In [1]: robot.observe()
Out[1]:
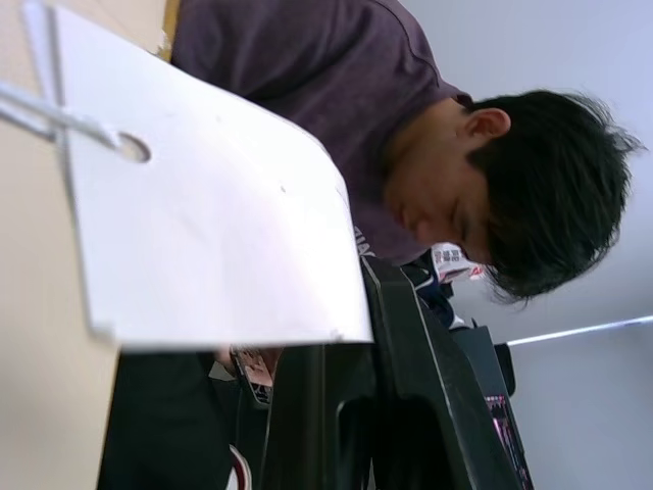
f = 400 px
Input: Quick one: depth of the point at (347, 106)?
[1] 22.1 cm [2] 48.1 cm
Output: 2
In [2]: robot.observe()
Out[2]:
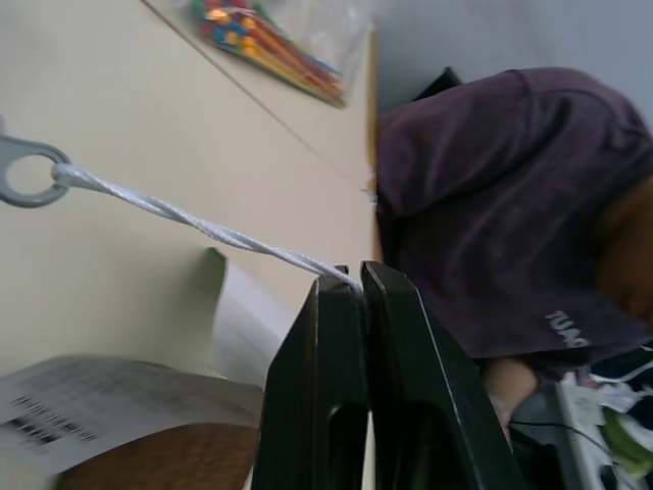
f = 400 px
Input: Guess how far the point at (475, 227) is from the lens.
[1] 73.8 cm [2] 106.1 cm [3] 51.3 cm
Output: 3
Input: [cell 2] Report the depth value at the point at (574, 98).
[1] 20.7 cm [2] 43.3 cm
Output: 2
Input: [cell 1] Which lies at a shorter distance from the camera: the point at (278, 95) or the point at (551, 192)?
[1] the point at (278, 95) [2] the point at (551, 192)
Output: 2
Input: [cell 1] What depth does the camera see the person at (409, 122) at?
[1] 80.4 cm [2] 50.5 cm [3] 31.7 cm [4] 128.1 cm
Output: 2
